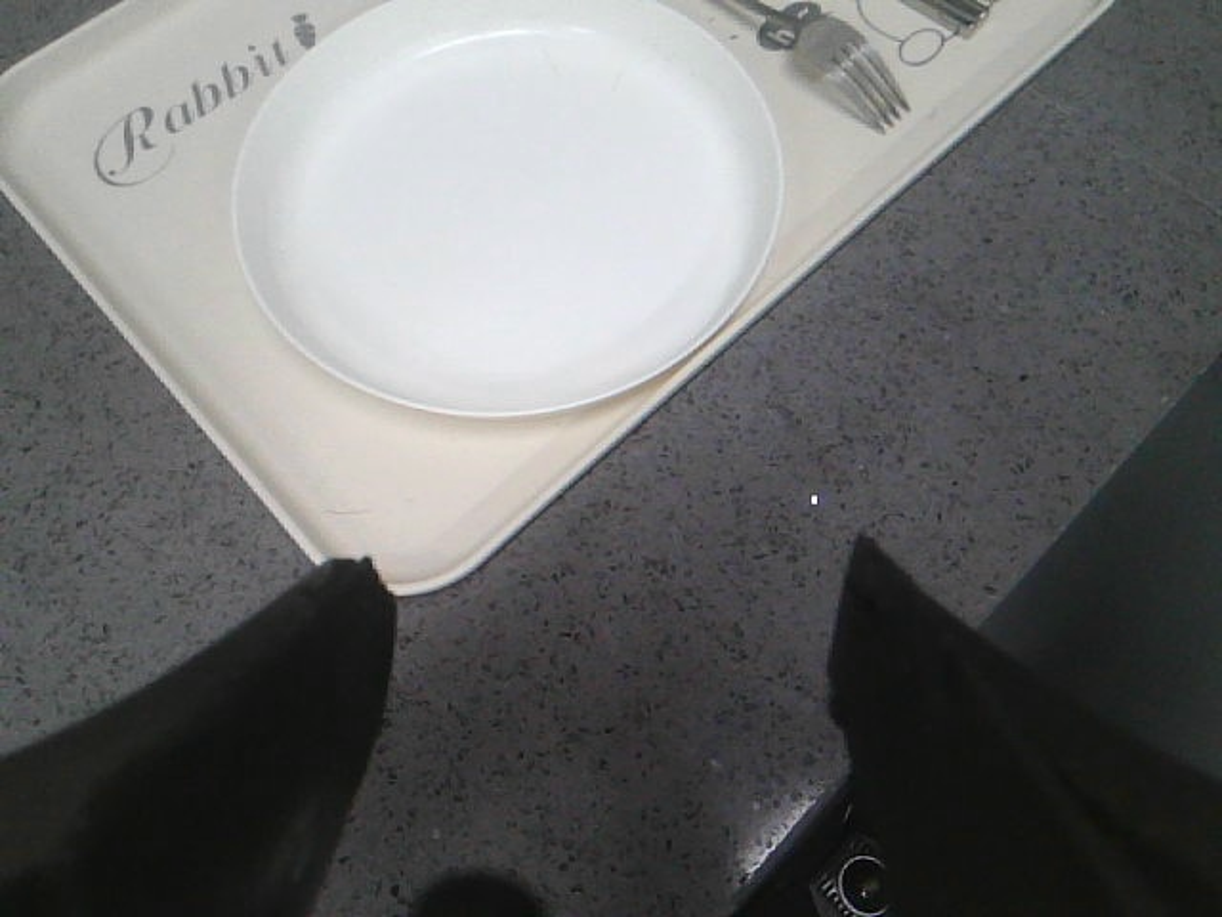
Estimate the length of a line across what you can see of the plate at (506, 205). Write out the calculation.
Actual size ≈ 18.3 cm
Edges: (233, 208), (779, 208)
Size in the image = 779 − 233 = 546 px
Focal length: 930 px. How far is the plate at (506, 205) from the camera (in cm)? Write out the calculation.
Depth = focal length × actual size / size in the image = 930 × 18.3 / 546 = 31.2 cm
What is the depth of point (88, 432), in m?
0.304
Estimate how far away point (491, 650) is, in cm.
27.0
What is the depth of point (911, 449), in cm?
29.5
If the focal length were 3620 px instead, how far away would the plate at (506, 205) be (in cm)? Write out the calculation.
Depth = focal length × actual size / size in the image = 3620 × 18.3 / 546 = 121.3 cm
